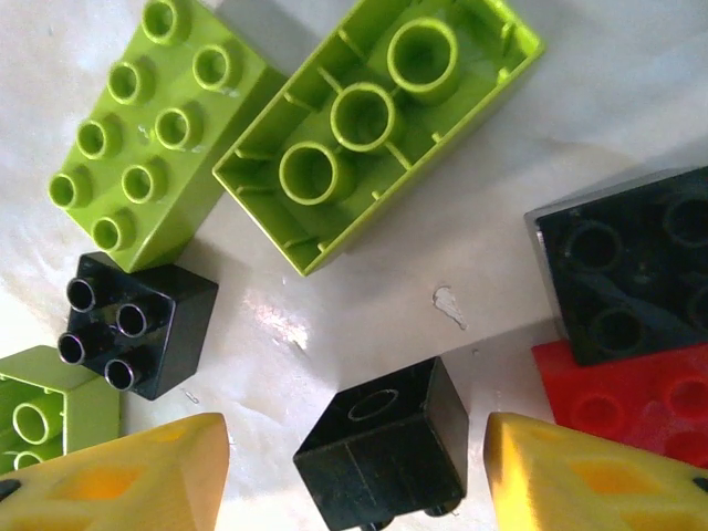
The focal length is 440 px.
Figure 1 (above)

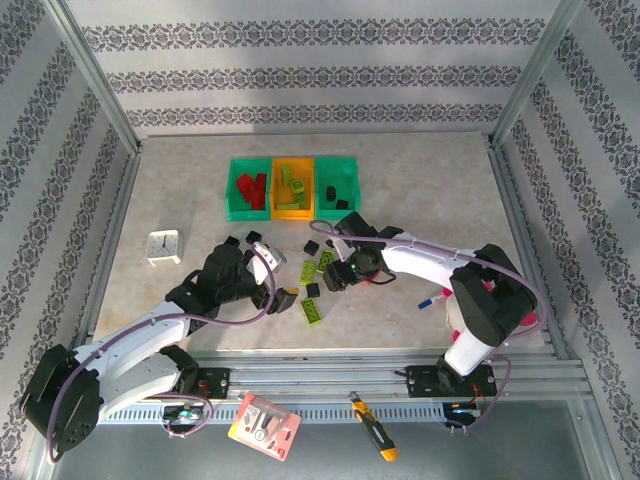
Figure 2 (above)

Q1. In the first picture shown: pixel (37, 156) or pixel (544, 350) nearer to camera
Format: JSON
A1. {"estimate": "pixel (544, 350)"}

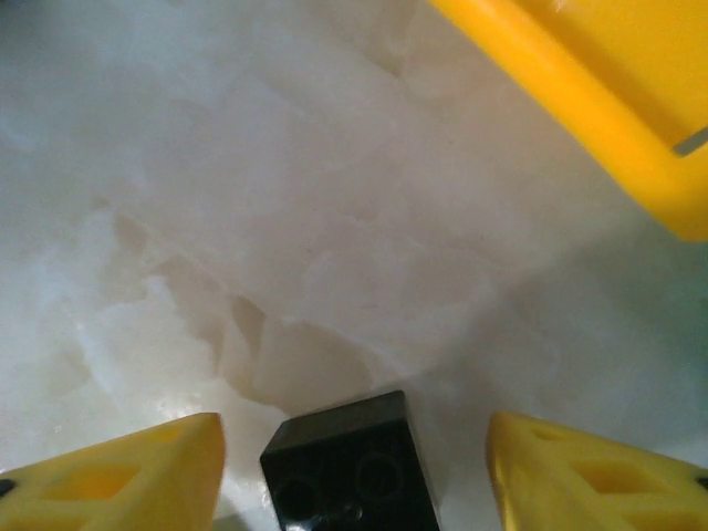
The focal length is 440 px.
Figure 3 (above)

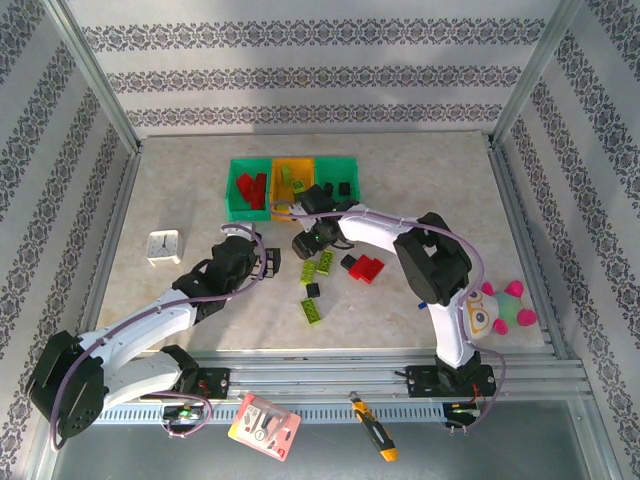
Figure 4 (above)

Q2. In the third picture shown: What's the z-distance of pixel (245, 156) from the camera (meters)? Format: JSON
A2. {"estimate_m": 0.106}

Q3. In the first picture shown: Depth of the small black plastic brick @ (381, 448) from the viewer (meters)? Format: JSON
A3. {"estimate_m": 0.091}

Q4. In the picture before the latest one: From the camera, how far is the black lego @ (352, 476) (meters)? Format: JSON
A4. {"estimate_m": 0.086}

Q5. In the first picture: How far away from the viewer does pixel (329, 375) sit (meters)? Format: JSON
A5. {"estimate_m": 0.123}

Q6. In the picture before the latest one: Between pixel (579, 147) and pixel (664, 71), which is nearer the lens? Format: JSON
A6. {"estimate": "pixel (664, 71)"}

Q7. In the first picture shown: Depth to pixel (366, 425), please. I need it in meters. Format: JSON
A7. {"estimate_m": 0.095}

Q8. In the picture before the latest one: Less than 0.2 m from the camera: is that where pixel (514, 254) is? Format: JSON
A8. {"estimate": true}

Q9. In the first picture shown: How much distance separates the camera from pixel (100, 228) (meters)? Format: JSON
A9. {"estimate_m": 0.107}

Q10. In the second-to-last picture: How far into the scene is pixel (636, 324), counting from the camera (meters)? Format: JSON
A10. {"estimate_m": 0.100}

